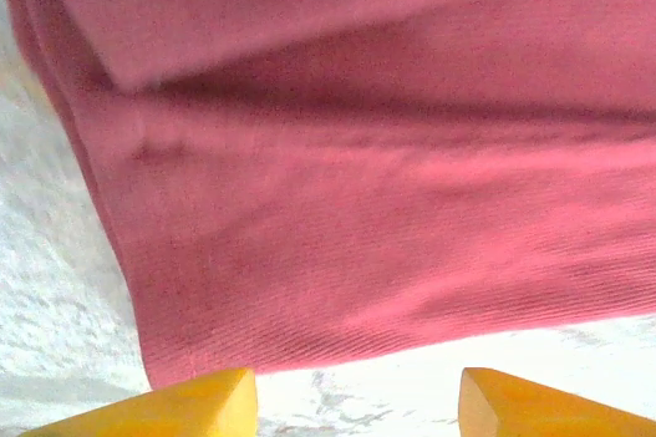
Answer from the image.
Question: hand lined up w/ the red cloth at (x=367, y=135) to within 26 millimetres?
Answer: nope

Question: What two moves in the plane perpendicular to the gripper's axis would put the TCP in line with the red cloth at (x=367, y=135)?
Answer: right: 0.2 centimetres, up: 3.8 centimetres

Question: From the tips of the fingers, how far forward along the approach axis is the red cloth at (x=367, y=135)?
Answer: 4.4 centimetres

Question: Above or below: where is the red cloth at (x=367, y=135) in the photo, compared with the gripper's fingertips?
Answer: above

